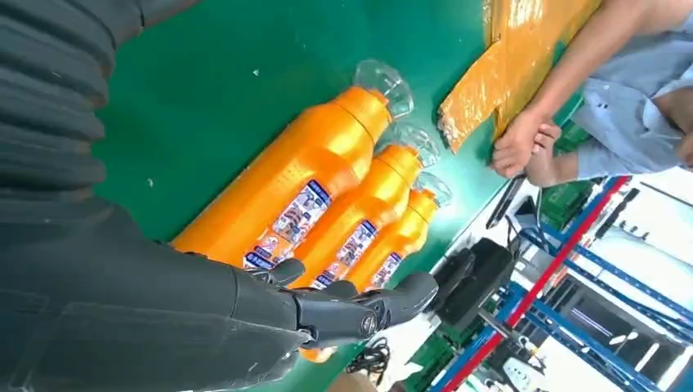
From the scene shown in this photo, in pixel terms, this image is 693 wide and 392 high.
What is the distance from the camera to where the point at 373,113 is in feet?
0.96

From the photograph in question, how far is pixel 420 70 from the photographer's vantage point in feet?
1.27

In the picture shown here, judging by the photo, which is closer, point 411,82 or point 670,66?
point 411,82

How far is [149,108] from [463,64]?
0.36m

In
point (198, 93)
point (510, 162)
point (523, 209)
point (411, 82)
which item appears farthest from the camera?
point (523, 209)

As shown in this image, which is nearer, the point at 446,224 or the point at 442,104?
the point at 442,104

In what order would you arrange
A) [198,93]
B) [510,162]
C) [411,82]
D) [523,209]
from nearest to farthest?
1. [198,93]
2. [411,82]
3. [510,162]
4. [523,209]

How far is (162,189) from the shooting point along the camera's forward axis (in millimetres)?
257

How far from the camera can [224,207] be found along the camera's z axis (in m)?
0.27

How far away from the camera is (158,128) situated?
23.2 centimetres

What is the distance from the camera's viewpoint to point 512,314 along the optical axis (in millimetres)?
2157

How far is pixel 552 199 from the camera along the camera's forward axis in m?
2.37

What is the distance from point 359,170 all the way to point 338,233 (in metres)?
0.09

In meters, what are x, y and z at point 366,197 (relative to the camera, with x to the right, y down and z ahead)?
(0.020, -0.001, 0.356)

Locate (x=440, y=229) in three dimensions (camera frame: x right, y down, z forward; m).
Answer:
(0.188, 0.061, 0.704)

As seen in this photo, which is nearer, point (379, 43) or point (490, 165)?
point (379, 43)

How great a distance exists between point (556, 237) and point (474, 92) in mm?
2148

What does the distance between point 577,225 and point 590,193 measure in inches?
13.02

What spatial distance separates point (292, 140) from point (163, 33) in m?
0.11

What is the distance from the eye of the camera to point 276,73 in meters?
0.27

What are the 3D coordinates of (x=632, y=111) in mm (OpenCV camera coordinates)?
(593, -181, 724)

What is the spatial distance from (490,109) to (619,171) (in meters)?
0.50

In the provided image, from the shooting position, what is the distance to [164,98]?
22.5 cm
